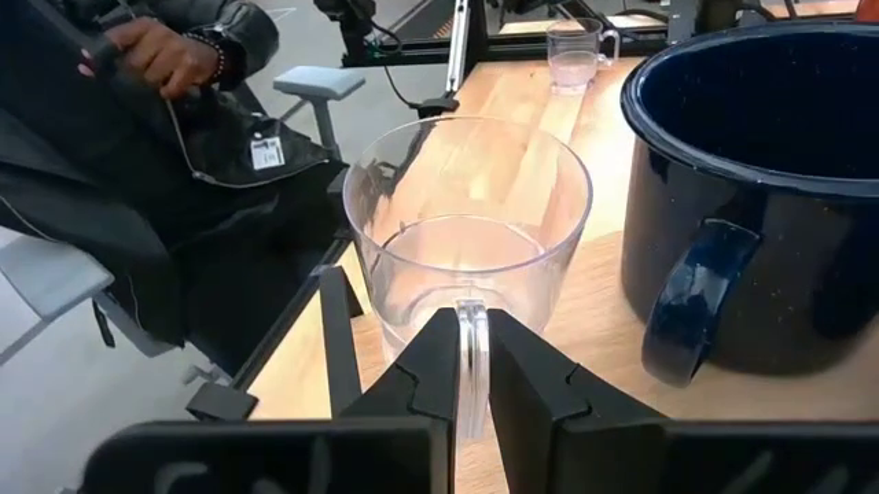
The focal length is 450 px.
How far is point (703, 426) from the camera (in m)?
0.04
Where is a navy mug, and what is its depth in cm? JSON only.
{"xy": [751, 102], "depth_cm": 16.9}
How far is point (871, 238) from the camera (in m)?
0.11
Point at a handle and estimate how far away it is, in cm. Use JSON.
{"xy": [681, 324], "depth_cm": 11.8}
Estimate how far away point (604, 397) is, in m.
0.06
